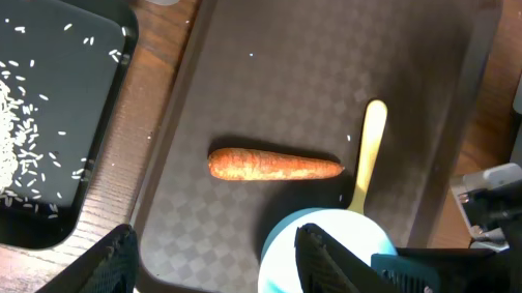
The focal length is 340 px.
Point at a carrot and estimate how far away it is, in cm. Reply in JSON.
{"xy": [237, 164], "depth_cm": 28.3}
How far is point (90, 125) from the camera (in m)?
0.273
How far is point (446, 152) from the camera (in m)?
0.358
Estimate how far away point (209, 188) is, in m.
0.300
